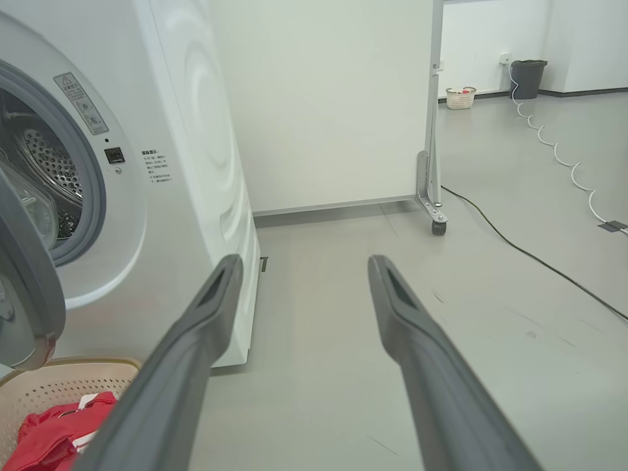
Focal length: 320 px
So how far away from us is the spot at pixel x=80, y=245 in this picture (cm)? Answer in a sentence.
It's 48.2 cm away.
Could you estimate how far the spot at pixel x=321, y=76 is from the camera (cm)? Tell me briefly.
Around 95.2 cm.
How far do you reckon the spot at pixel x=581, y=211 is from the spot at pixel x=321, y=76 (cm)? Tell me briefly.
~94.8 cm
